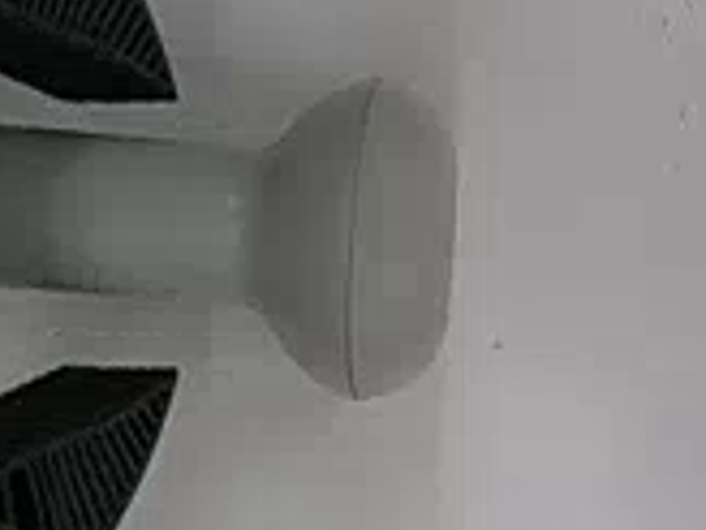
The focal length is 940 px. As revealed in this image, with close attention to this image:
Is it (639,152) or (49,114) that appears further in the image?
(639,152)

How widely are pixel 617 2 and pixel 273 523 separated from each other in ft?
0.604

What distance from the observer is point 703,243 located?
296 mm

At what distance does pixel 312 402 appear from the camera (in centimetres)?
24.7

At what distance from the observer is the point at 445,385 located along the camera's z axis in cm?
26.1

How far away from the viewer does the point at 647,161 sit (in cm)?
28.8

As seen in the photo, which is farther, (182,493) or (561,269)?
(561,269)

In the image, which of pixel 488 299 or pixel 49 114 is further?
pixel 488 299

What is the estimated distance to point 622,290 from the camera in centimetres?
28.4

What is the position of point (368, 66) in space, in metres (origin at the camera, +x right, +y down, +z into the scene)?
(0.005, -0.053, 0.252)

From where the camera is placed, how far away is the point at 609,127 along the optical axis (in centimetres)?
28.2

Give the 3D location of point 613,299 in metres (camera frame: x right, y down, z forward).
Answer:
(0.081, 0.011, 0.283)

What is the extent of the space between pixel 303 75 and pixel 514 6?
0.229 feet

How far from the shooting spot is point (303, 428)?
0.246 m

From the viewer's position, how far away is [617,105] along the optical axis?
0.929ft

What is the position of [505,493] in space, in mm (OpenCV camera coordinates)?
(45, 66, 269)

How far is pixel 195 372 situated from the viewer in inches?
9.29

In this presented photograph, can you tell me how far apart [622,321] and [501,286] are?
4.5 centimetres

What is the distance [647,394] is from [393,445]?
88 mm

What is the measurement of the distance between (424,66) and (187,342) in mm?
97

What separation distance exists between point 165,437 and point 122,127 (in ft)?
0.246
